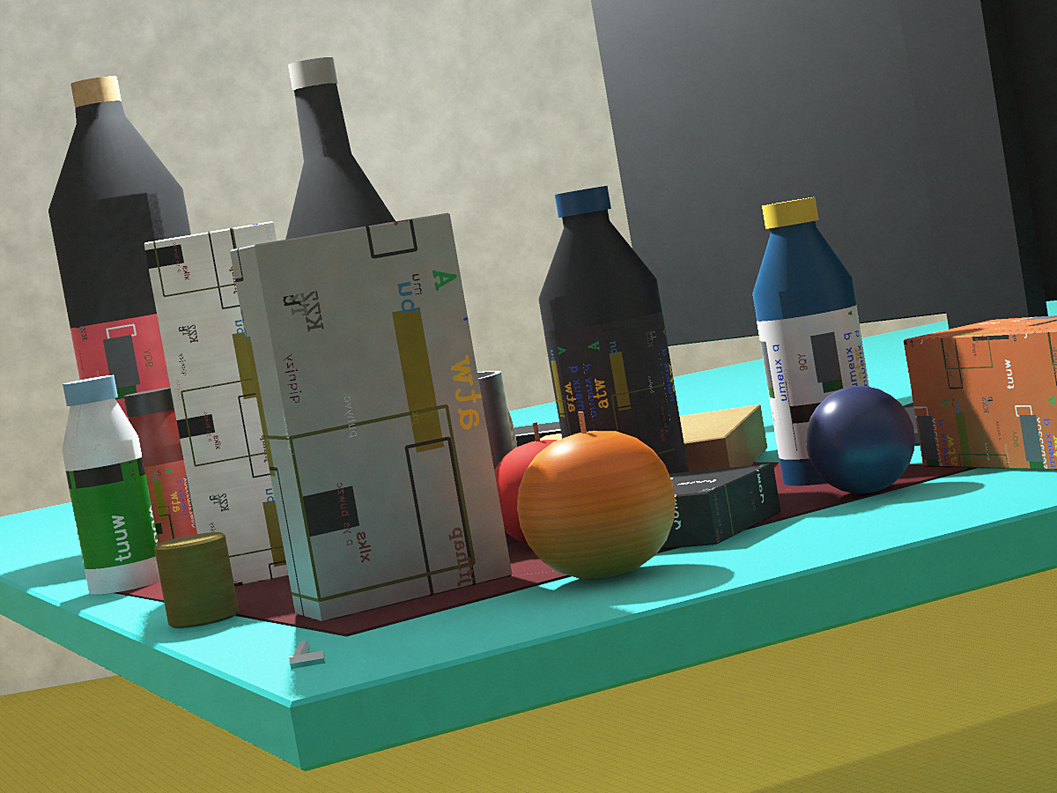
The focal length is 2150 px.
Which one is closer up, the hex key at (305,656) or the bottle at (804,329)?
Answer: the hex key
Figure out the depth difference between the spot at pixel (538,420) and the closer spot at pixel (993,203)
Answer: 24.1 in
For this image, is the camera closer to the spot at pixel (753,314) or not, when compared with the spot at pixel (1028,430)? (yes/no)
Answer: no
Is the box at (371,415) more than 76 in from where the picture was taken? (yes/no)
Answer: no
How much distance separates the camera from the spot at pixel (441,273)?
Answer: 41.0 in
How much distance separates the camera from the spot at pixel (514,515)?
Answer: 43.9 in
